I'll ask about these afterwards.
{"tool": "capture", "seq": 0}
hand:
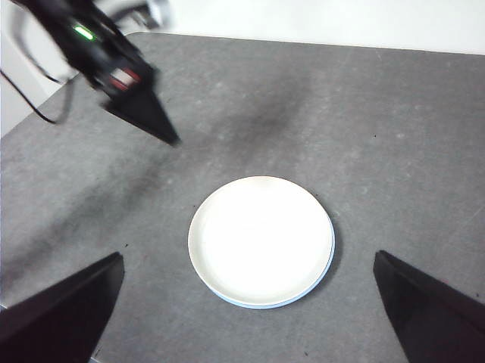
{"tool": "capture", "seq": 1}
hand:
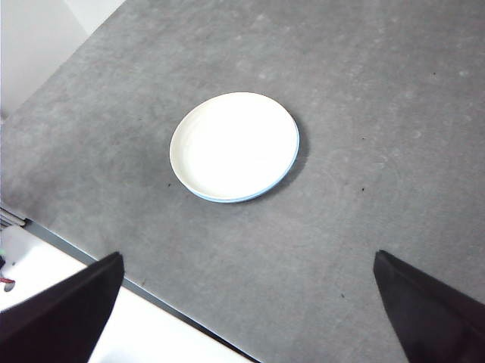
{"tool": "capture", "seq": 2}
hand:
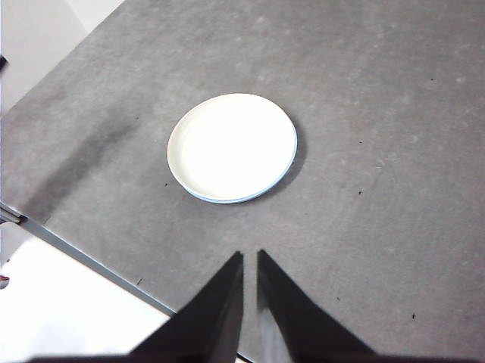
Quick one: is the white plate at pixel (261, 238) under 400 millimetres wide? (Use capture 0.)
yes
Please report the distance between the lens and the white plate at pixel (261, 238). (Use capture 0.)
507 millimetres
